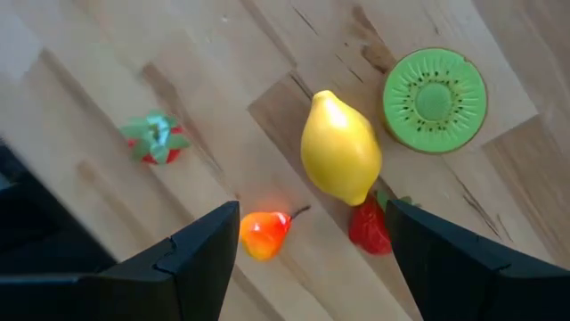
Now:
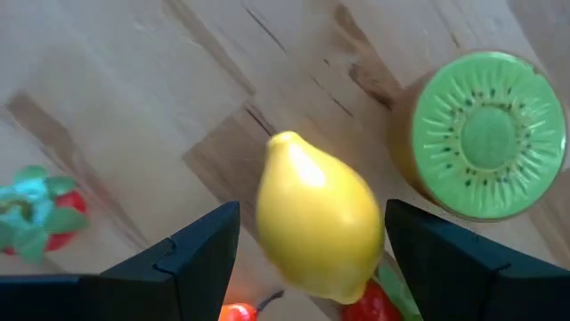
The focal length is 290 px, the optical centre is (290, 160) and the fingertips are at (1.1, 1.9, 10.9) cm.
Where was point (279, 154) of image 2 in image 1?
[319, 105]
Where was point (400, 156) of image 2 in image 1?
[379, 111]
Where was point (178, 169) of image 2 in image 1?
[243, 116]
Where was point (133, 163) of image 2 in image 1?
[214, 111]
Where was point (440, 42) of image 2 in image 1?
[426, 32]
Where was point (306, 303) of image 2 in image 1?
[325, 216]
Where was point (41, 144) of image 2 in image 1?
[158, 96]
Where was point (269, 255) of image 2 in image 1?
[304, 176]
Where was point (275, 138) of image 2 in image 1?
[317, 94]
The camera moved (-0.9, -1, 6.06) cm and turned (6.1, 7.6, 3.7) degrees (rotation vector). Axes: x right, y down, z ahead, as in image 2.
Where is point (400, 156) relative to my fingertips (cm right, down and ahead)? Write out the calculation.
Same point in image 1: (379, 111)
Lens distortion: small
Corrected for the turn = (379, 111) rotated by (-6.1, -7.6, -3.7) degrees = (335, 139)
Parallax in x = 335 − 400 = -65 px
Pixels from centre = 335 − 290 = 45 px
Depth = (focal length × move right − pixels from centre × move ahead) / parallax = (290 × (-0.9) − 45 × 6.06) / (-65) = (-261 − 272.7) / (-65) = -533.7 / (-65) = 8.2 cm
Right of the camera = (x − centre x) × depth / focal length = (400 − 290) × 8.2 / 290 = 3.1 cm
Down from the camera = (y − centre y) × depth / focal length = (156 − 160) × 8.2 / 290 = -0.1 cm
From the fingertips = (right, down, depth) − fingertips = (3.1, -0.1, 8.2) − (1.1, 1.9, 10.9) = (2.0, -2.0, -2.7) cm
Between the fingers? no
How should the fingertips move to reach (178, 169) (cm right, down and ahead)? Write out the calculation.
Same point in image 1: (243, 116)
Lens distortion: small
Corrected for the turn = (243, 116) rotated by (-6.1, -7.6, -3.7) degrees = (201, 151)
Parallax in x = 201 − 178 = 23 px
Pixels from centre = 201 − 290 = -89 px
Depth = (focal length × move right − pixels from centre × move ahead) / parallax = (290 × (-0.9) − (-89) × 6.06) / 23 = (-261 − (-539.34)) / 23 = 278.34 / 23 = 12.1 cm
Right of the camera = (x − centre x) × depth / focal length = (178 − 290) × 12.1 / 290 = -4.7 cm
Down from the camera = (y − centre y) × depth / focal length = (169 − 160) × 12.1 / 290 = 0.4 cm
From the fingertips = (right, down, depth) − fingertips = (-4.7, 0.4, 12.1) − (1.1, 1.9, 10.9) = (-5.8, -1.5, 1.2) cm
Between the fingers? no
